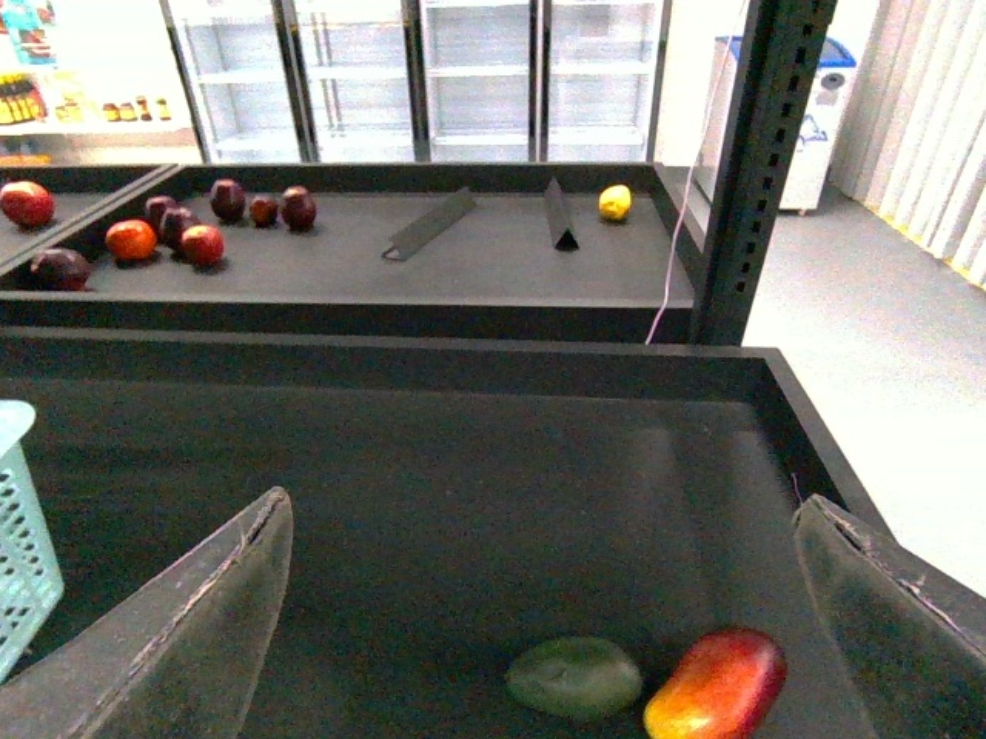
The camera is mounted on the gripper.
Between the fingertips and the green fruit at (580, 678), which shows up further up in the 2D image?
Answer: The fingertips.
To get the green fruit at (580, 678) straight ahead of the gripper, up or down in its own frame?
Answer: Down.
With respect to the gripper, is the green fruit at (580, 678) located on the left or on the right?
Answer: Right.
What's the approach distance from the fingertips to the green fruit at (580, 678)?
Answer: 0.207 metres.
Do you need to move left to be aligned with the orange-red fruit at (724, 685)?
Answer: Nope.
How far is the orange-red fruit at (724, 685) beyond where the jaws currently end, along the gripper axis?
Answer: 0.198 metres.
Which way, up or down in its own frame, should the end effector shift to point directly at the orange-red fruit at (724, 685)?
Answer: Down.
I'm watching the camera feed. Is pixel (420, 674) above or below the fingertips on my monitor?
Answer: Below.
